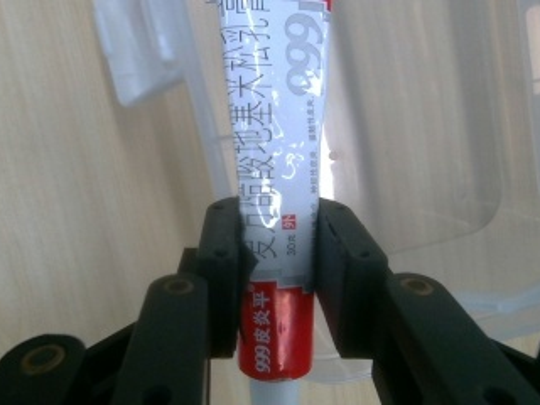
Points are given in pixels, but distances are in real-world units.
What's the length of the vector from the point at (405,107) to the point at (122,346)? Reply in plain English.
It's about 22.4cm.
What's the depth to the point at (193,210)? Reply in plain English.
Around 22.7cm.
Estimate the true distance between the box wall at pixel (424,152) and the point at (24,164). Reply in plain English.
Roughly 24.9cm in a straight line.
If I'm looking through this camera, how far away is the box wall at pixel (424,152)? Reply in plain English.
That's 24.5cm.
Is distance camera to the point at (122,346) smaller than 10cm? True or false?
true
